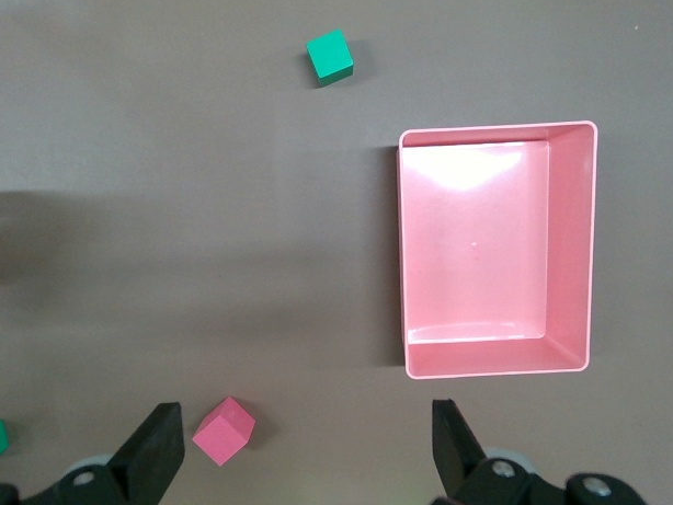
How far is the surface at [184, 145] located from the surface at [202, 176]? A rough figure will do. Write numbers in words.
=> five centimetres
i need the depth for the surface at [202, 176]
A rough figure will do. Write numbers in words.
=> sixty-three centimetres
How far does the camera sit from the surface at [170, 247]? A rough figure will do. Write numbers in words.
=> sixty-five centimetres
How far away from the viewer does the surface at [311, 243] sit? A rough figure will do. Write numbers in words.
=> sixty-four centimetres
